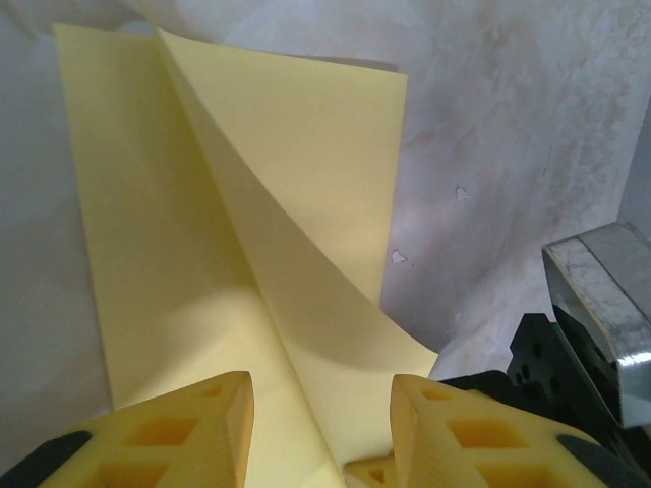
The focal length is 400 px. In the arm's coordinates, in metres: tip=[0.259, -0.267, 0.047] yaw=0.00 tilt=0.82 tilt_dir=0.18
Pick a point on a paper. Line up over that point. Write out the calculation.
Paper: at (181, 307)
Where the gripper would land: (240, 342)
Offset right in the picture ≈ -0.017 m
Offset up in the picture ≈ 0.017 m
Picture right, in the arm's axes = (cos(yaw), sin(yaw)) = (cos(0.00), sin(0.00)) = (1.000, 0.000)
Picture up, in the arm's axes = (-sin(yaw), cos(yaw)) = (0.000, 1.000)
Move = offset right × picture right + offset up × picture up = -0.017 × (1.000, 0.000) + 0.017 × (0.000, 1.000) = (-0.017, 0.017) m
Target = tip + move = (0.259, -0.267) + (-0.017, 0.017) = (0.242, -0.250) m
Length of the move = √((-0.017)² + 0.017²) = 0.024 m
Lined up before moving (within 0.02 m)? 0.024 ≥ 0.02, so no
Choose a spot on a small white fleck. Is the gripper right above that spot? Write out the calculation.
Small white fleck: at (397, 258)
Where the gripper would land: (240, 342)
Offset right in the picture ≈ 0.075 m
Offset up in the picture ≈ 0.006 m
Picture right, in the arm's axes = (cos(yaw), sin(yaw)) = (cos(0.00), sin(0.00)) = (1.000, 0.000)
Picture up, in the arm's axes = (-sin(yaw), cos(yaw)) = (0.000, 1.000)
Move = offset right × picture right + offset up × picture up = 0.075 × (1.000, 0.000) + 0.006 × (0.000, 1.000) = (0.075, 0.006) m
Target = tip + move = (0.259, -0.267) + (0.075, 0.006) = (0.334, -0.261) m
Length of the move = √(0.075² + 0.006²) = 0.075 m
Lined up (within 0.02 m)? 0.075 ≥ 0.02, so no
